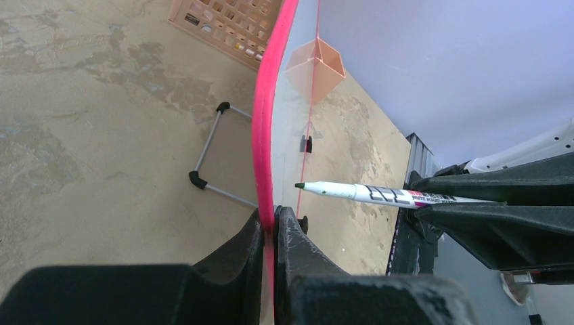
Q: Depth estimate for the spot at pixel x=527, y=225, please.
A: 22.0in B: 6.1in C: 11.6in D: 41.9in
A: B: 6.1in
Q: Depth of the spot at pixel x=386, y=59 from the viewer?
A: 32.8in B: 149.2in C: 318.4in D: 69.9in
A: A: 32.8in
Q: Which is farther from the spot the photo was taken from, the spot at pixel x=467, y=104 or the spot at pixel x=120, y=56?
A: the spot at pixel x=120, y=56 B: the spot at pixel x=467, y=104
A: B: the spot at pixel x=467, y=104
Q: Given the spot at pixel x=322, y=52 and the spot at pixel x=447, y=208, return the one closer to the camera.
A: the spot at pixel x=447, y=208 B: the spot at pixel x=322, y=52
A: A: the spot at pixel x=447, y=208
